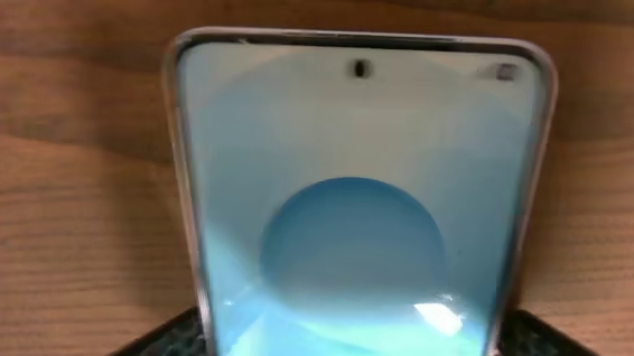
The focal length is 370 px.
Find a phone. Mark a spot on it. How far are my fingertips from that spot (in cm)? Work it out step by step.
Where the fingertips would meet: at (352, 330), depth ~ 9.5 cm
Phone: at (359, 138), depth ~ 7.3 cm
Forward = object depth - fingertip depth = 7.3 - 9.5 = -2.2 cm
Right of the fingertips ~ 0.2 cm
Down from the fingertips ~ -4.6 cm
Straight-line distance = sqrt(forward**2 + right**2 + down**2) = sqrt((-2.2)**2 + 0.2**2 + (-4.6)**2) = 5.1 cm
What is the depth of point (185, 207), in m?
0.083
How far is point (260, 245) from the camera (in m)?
0.081
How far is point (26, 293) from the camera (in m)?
0.092
